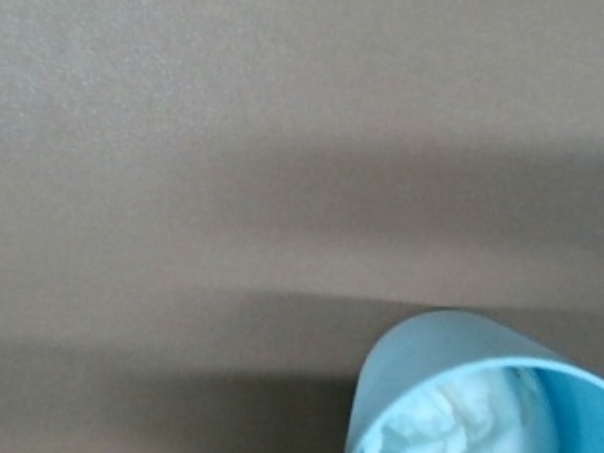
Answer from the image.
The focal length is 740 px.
Input: farther from camera: point (242, 261) or point (425, 377)?
(A) point (242, 261) (B) point (425, 377)
Output: A
Input: Give me the depth of point (225, 177).
(A) 9.3 inches (B) 94.4 inches (C) 20.2 inches (D) 43.7 inches
Output: A
Input: From where this photo was taken, how far away is point (208, 96)?
(A) 14.1 inches (B) 9.2 inches
Output: B
